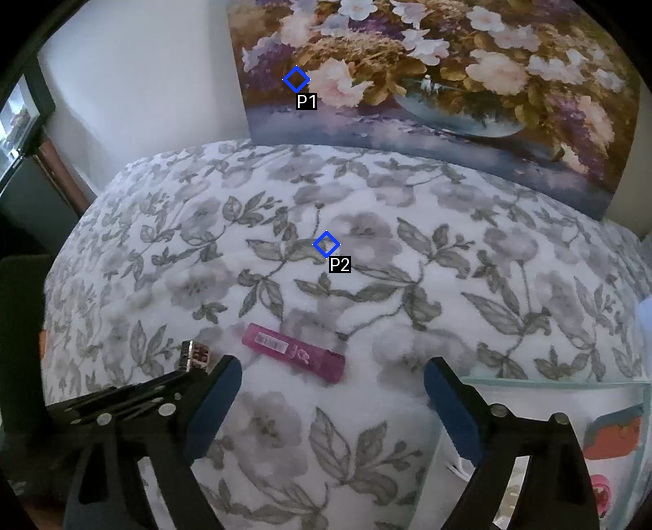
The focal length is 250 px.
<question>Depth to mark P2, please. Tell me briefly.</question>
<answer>Maybe 22.9 centimeters.</answer>
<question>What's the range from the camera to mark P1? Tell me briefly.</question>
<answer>Mark P1 sits about 25.0 centimeters away.</answer>
